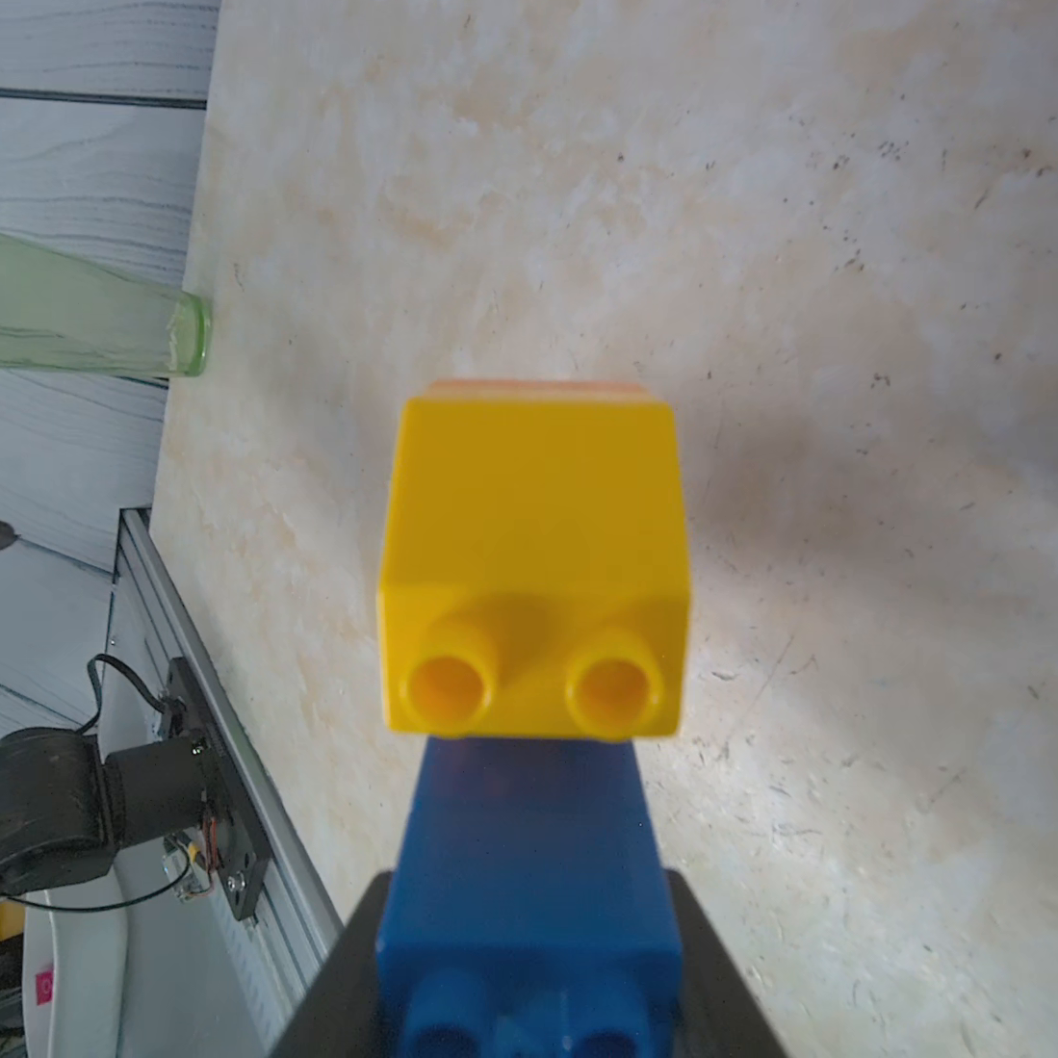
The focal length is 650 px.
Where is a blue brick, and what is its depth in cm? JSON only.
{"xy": [529, 935], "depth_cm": 6.9}
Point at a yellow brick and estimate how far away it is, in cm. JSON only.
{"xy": [477, 646], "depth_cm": 6.5}
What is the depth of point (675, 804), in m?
0.21
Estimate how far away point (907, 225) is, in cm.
15.7
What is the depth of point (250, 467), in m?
0.44
